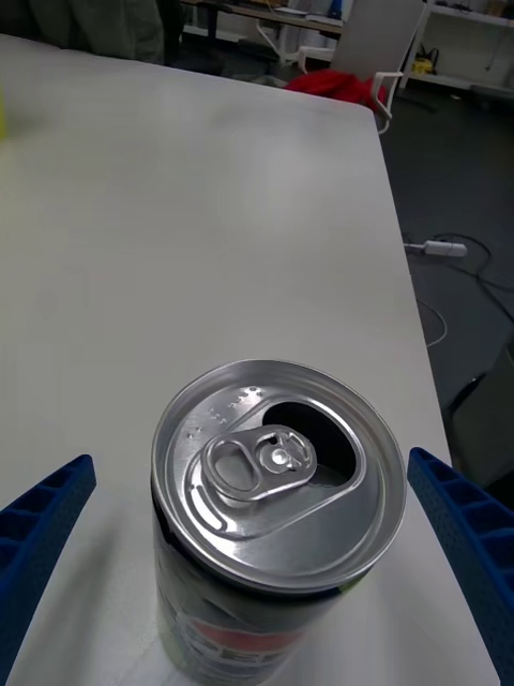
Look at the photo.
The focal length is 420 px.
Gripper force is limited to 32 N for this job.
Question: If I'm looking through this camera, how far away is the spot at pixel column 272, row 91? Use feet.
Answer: 2.5 feet.

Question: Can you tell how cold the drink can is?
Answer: No, a photo can't show its temperature.

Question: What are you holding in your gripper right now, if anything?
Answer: Nothing; the fingers aren't gripping anything.

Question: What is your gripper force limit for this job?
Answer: 32 N

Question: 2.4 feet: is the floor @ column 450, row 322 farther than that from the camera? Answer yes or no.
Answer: Yes.

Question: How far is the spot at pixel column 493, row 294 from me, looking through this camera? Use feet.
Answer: 6.2 feet.

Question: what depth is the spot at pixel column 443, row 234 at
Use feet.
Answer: 7.5 feet.

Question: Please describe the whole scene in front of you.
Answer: An opened metal drink can stands on a white tabletop, between two blue gripper fingers. Beyond the table there is a dark floor with some cables, a light-coloured chair, and something red near the far edge of the table. Shelves and other furniture are visible in the background.

